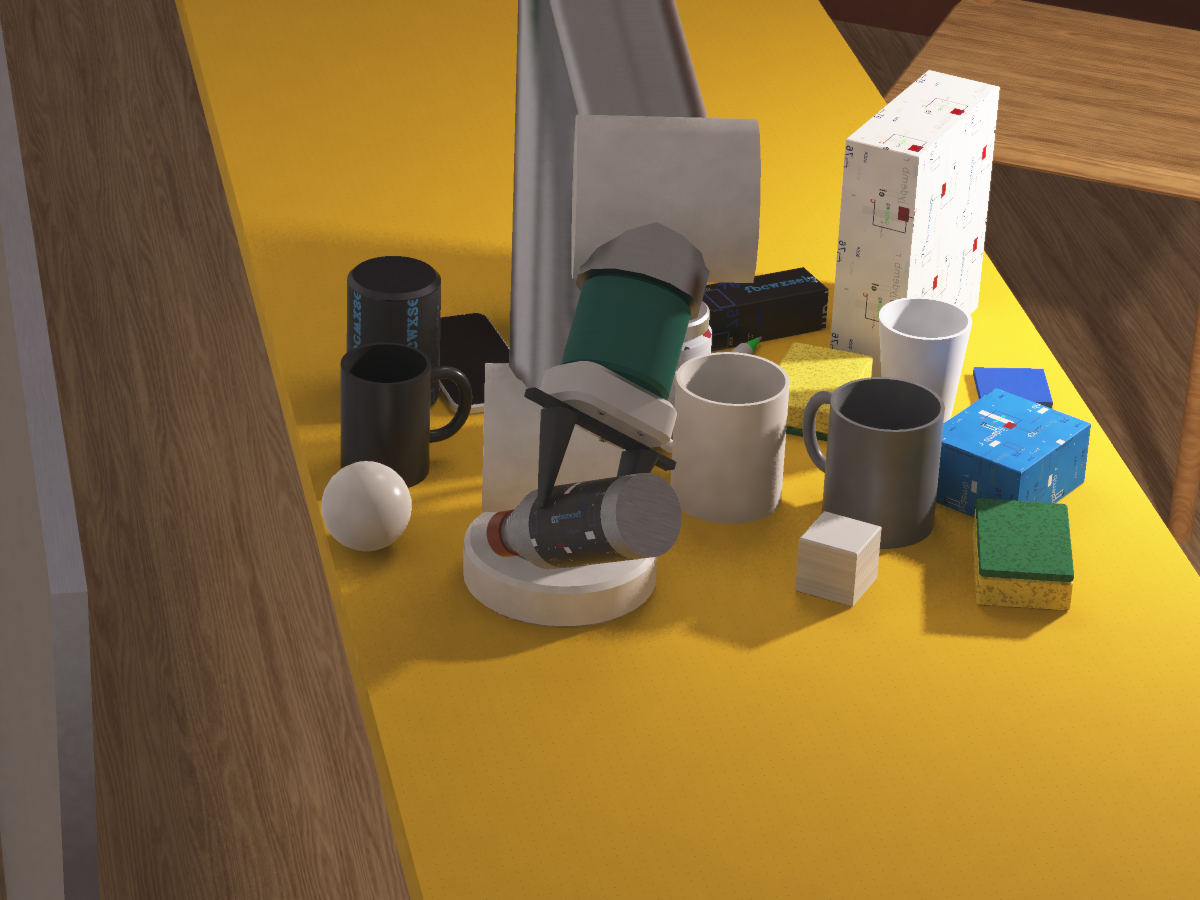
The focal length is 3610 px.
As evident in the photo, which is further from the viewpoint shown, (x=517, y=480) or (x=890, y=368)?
(x=890, y=368)

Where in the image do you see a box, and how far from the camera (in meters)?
[913,206], 2.864 meters

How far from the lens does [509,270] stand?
3.10 m

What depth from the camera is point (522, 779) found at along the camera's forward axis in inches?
95.75

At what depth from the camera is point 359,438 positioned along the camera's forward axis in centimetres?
274.6

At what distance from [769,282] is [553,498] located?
78.6cm

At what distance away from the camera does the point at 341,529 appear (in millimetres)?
2652

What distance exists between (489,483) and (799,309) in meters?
0.53

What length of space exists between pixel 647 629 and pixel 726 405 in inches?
7.62

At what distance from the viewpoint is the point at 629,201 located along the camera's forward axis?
2.29 metres

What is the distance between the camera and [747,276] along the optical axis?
233.3 cm

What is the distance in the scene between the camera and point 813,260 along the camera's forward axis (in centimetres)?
313.8

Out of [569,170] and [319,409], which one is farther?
[319,409]

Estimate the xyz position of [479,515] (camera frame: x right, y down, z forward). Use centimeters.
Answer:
(-8.9, 4.8, 267.1)

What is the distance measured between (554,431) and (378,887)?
1.35 m

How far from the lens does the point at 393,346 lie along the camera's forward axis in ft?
9.10

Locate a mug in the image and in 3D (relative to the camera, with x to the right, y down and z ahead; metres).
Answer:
(394, 408), at (-0.155, -0.031, 2.728)

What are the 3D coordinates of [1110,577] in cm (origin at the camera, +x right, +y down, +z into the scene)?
(38.1, 9.5, 269.1)

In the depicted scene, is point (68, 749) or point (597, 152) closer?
point (68, 749)
